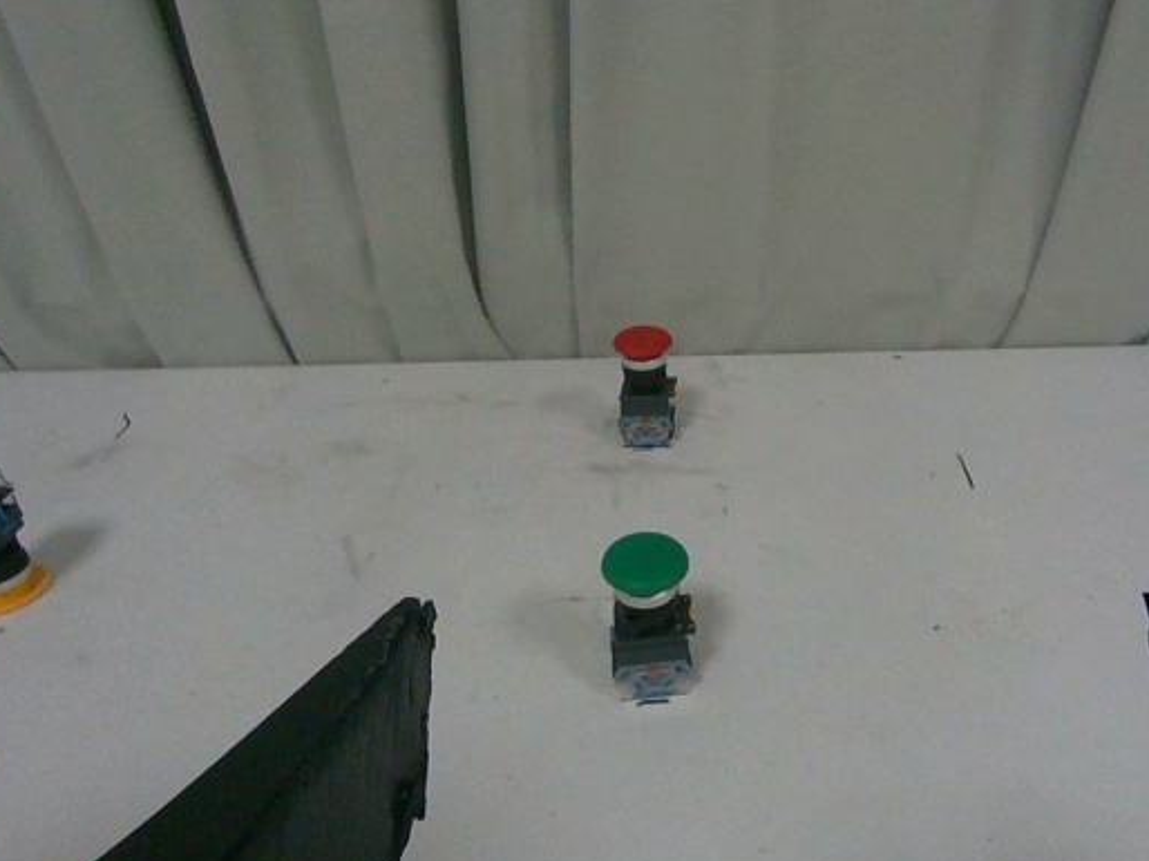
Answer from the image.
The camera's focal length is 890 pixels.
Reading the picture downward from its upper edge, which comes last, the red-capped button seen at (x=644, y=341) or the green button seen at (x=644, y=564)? the green button
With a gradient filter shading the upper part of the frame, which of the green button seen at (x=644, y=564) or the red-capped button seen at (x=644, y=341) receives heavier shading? the red-capped button
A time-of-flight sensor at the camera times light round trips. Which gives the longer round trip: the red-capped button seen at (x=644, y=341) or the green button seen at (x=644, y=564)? the red-capped button
